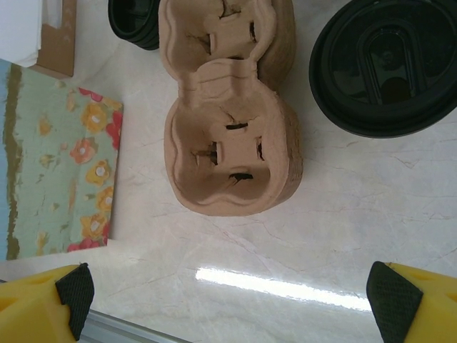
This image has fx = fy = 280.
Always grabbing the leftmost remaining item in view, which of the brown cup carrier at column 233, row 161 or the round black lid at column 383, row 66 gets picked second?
The round black lid.
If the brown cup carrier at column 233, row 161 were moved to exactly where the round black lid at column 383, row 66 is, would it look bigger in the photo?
Yes.
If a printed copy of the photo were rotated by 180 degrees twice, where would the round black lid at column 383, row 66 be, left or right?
Right.
